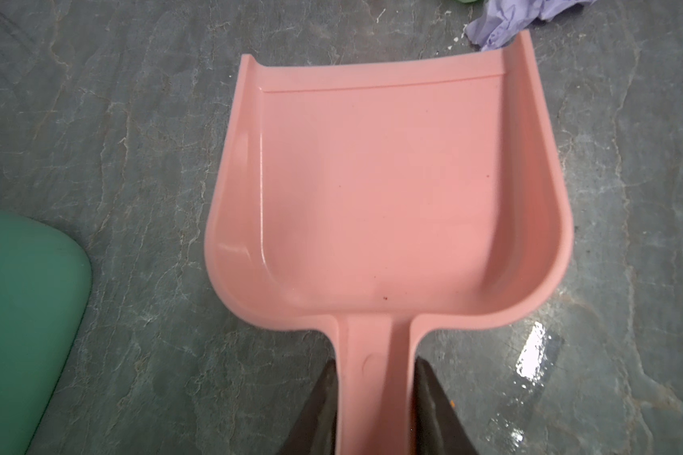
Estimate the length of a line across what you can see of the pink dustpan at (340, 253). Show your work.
Physical size ≈ 13.0 cm
Edges: (207, 265), (572, 233)
Apparent size = √((572 − 207)² + (265 − 233)²) = 366 px
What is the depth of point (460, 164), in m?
0.132
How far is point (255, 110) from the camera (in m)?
0.146
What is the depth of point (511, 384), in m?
0.161
